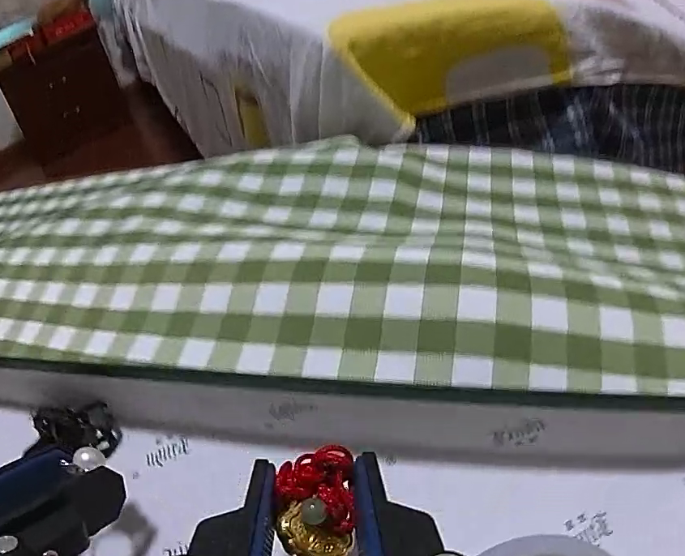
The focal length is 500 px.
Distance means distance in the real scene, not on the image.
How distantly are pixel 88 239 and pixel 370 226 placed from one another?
0.572 ft

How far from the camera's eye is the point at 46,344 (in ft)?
0.746

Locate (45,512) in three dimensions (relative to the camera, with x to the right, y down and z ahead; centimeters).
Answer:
(-7.7, 5.9, 10.2)

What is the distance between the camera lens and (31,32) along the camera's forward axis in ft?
5.306

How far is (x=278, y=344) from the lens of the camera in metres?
0.200

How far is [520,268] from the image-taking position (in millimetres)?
199

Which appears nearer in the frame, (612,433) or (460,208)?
(612,433)

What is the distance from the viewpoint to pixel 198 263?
0.783ft

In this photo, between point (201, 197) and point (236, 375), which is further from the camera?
point (201, 197)

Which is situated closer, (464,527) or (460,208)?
(464,527)

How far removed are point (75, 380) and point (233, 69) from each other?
452mm

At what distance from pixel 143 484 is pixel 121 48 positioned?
2.160 meters

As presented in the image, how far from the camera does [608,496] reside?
133mm

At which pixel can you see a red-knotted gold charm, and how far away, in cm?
[314, 526], 10.5 cm

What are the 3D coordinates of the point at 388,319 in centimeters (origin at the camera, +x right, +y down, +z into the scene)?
(1.8, 1.6, 19.1)

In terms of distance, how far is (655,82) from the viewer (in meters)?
0.450

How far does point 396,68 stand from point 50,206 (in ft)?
1.056

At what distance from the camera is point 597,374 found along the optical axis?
6.46 inches
